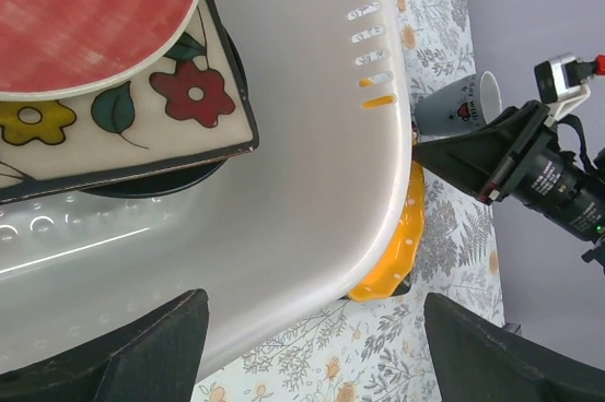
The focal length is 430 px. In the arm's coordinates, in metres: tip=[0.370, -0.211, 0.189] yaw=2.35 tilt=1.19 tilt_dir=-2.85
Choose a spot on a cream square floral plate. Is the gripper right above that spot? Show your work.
Cream square floral plate: at (179, 116)
Where the gripper would land: (241, 297)
Offset right in the image ≈ 0.005 m (measured in the arm's xy plane; from this camera angle, the point appears left of the landing spot)
Offset up in the image ≈ 0.093 m
Image right, in the arm's axes = (cos(yaw), sin(yaw)) = (cos(2.35), sin(2.35)) = (-0.703, 0.711)
Image up, in the arm's axes = (-sin(yaw), cos(yaw)) = (-0.711, -0.703)
Move = offset right · image right + offset up · image up = 0.005 · (-0.703, 0.711) + 0.093 · (-0.711, -0.703) = (-0.070, -0.062) m
Target = tip + move = (0.370, -0.211) + (-0.070, -0.062) = (0.300, -0.273) m
Length of the move = √((-0.070)² + (-0.062)²) = 0.094 m
Lined up (within 0.02 m)? 0.094 ≥ 0.02, so no
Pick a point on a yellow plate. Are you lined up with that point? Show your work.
Yellow plate: at (396, 263)
Where the gripper would land: (241, 297)
Offset right in the image ≈ 0.254 m
Offset up in the image ≈ 0.026 m
Image right, in the arm's axes = (cos(yaw), sin(yaw)) = (cos(2.35), sin(2.35)) = (-0.703, 0.711)
Image up, in the arm's axes = (-sin(yaw), cos(yaw)) = (-0.711, -0.703)
Move = offset right · image right + offset up · image up = 0.254 · (-0.703, 0.711) + 0.026 · (-0.711, -0.703) = (-0.197, 0.162) m
Target = tip + move = (0.370, -0.211) + (-0.197, 0.162) = (0.173, -0.049) m
Length of the move = √((-0.197)² + 0.162²) = 0.255 m
Lined up (within 0.02 m)? 0.255 ≥ 0.02, so no
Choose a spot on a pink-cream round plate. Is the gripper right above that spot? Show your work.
Pink-cream round plate: at (54, 39)
Where the gripper would land: (241, 297)
Offset right in the image ≈ -0.056 m
Offset up in the image ≈ 0.110 m
Image right, in the arm's axes = (cos(yaw), sin(yaw)) = (cos(2.35), sin(2.35)) = (-0.703, 0.711)
Image up, in the arm's axes = (-sin(yaw), cos(yaw)) = (-0.711, -0.703)
Move = offset right · image right + offset up · image up = -0.056 · (-0.703, 0.711) + 0.110 · (-0.711, -0.703) = (-0.039, -0.117) m
Target = tip + move = (0.370, -0.211) + (-0.039, -0.117) = (0.331, -0.328) m
Length of the move = √((-0.039)² + (-0.117)²) = 0.123 m
Lined up (within 0.02 m)? 0.123 ≥ 0.02, so no
